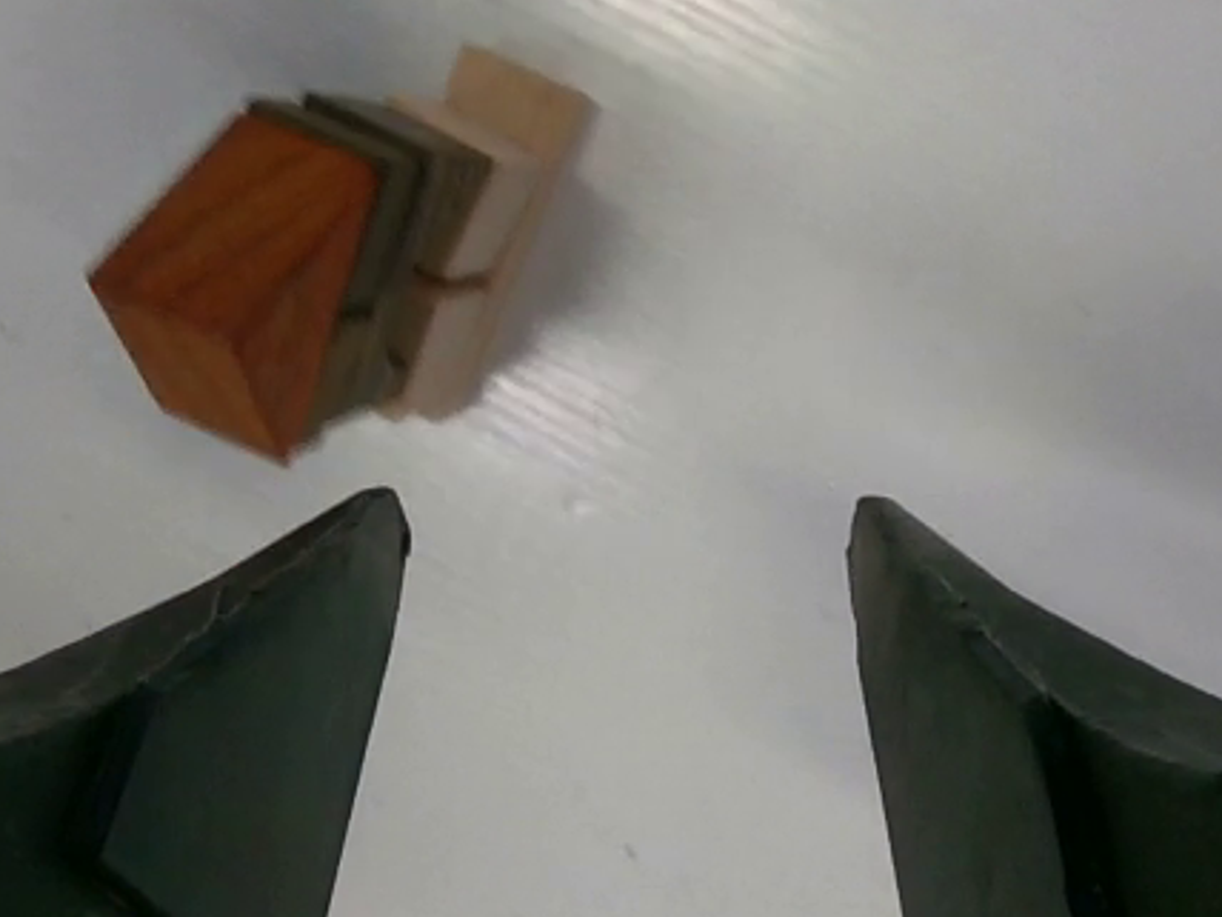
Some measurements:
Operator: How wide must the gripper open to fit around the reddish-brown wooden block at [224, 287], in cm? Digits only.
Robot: 3.4
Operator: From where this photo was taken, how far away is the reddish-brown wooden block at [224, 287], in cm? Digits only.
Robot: 17.6
